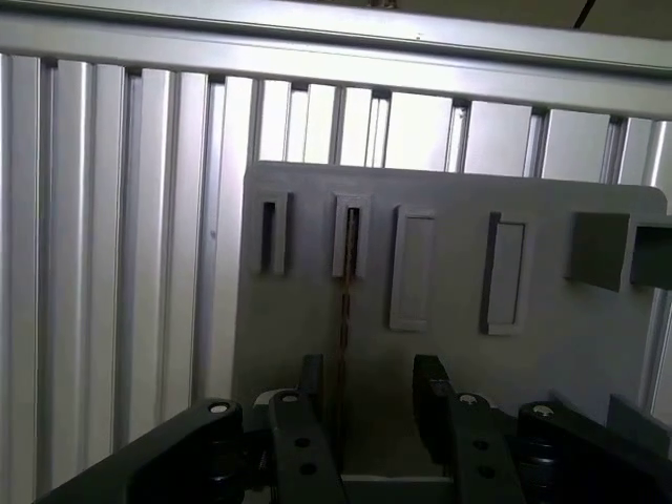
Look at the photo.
What's the depth of the spot at (359, 121) in this frame? Report lengths in mm. Return JSON.
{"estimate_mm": 200}

Camera-to-spot at (423, 321) range? Report lengths in mm. Return JSON.
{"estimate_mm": 197}

What's the distance to the spot at (250, 329) from the camera position? Report lengths in mm. Return JSON.
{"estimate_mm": 204}

What's the depth of the spot at (377, 171) in this frame? Report lengths in mm. Return JSON.
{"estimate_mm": 194}

What's the distance to the spot at (206, 239) from the camera position? Report lengths in mm. Return JSON.
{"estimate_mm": 206}

